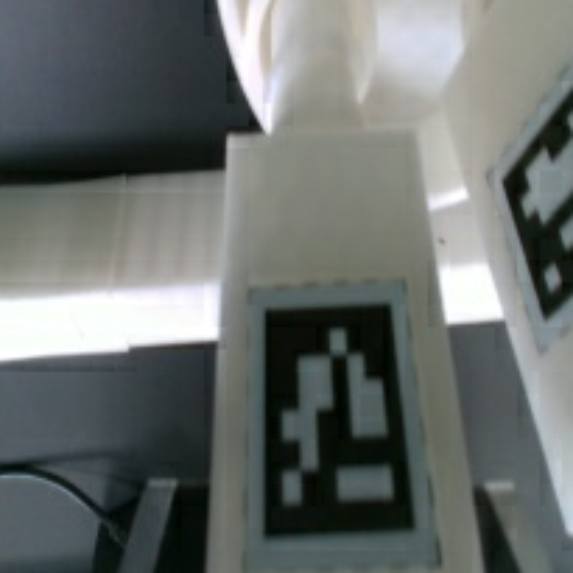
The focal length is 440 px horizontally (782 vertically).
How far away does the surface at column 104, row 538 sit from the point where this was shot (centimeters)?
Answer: 32.2 cm
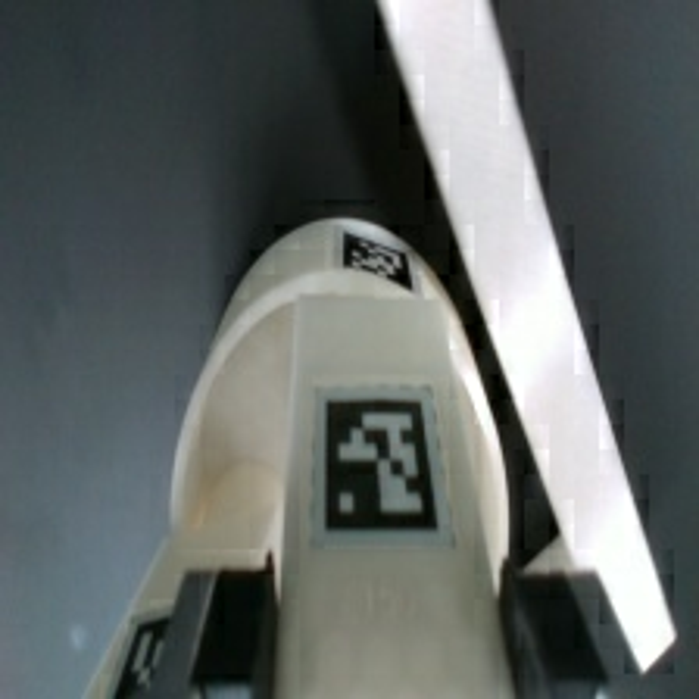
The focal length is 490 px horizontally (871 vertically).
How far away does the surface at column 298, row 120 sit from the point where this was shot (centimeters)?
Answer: 15.1 cm
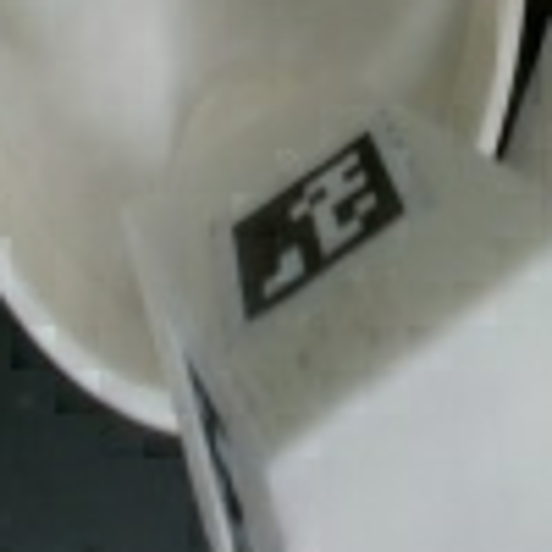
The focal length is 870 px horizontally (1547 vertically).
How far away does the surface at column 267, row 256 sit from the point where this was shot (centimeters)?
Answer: 11.1 cm
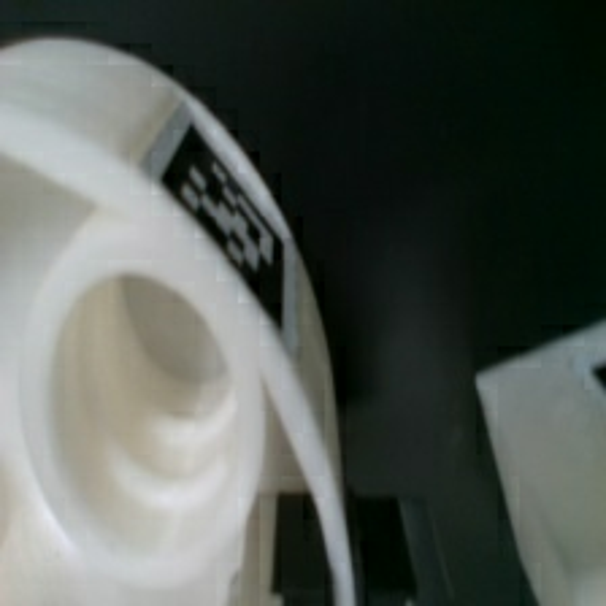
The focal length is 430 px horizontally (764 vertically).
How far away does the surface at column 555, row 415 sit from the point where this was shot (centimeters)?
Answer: 8.3 cm
